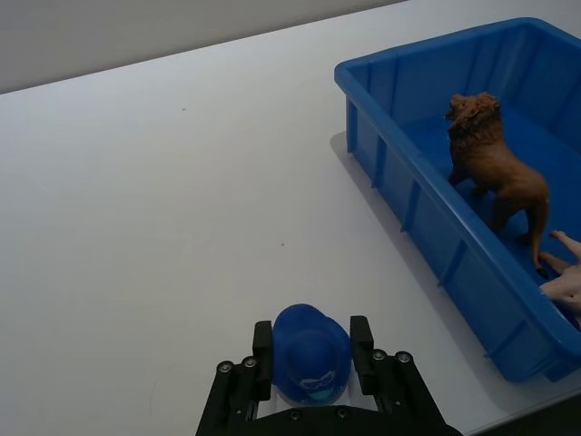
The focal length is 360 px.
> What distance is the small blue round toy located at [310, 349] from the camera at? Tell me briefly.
It's 164 mm away.
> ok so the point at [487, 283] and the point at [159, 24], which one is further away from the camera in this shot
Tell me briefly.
the point at [159, 24]
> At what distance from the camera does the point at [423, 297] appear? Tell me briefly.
Approximately 218 mm.
